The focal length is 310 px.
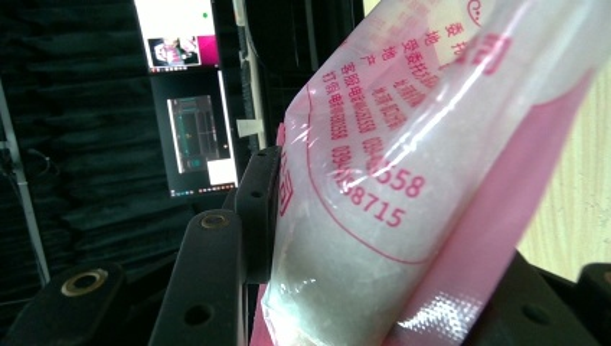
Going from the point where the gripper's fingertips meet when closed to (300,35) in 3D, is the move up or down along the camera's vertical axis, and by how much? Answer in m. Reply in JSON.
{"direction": "up", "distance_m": 0.569}

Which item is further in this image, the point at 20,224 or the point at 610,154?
the point at 20,224

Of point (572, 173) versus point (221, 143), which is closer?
point (572, 173)

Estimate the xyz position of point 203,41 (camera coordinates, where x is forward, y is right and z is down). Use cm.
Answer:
(187.3, -61.1, -79.5)

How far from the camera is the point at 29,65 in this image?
82.82 inches

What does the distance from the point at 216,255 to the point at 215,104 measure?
1949mm

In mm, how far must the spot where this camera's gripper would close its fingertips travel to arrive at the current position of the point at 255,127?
1428

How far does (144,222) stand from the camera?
2332 mm

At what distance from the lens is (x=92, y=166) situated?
2.240m

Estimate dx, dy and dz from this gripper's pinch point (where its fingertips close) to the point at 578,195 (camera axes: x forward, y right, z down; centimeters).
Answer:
(10.6, 18.2, 1.4)

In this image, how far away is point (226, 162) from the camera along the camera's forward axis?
1.933m

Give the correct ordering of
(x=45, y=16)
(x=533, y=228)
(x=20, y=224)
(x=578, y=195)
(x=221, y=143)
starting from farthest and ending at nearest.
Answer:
(x=20, y=224) > (x=45, y=16) > (x=221, y=143) > (x=533, y=228) > (x=578, y=195)

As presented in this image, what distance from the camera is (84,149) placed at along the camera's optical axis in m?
2.218

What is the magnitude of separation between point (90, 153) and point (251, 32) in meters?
1.731

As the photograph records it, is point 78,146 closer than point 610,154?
No

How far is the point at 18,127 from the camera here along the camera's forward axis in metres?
2.151

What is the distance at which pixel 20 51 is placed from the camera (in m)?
2.084

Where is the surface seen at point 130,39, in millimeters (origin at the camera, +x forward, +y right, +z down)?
(2136, -1205, -920)

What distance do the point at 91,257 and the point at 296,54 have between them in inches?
86.85

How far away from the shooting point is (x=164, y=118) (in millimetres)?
1881

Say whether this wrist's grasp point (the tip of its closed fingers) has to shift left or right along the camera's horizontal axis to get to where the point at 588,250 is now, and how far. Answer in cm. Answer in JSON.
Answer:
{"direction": "right", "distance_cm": 18.8}

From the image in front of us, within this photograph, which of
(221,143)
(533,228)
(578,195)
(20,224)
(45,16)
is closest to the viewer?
(578,195)

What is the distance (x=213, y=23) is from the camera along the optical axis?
186.7 centimetres

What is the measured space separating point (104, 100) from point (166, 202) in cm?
83.6

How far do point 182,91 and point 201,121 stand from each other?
0.209 metres

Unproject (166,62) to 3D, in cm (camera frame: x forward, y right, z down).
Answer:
(186.7, -83.4, -66.4)

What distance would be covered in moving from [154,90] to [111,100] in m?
0.568
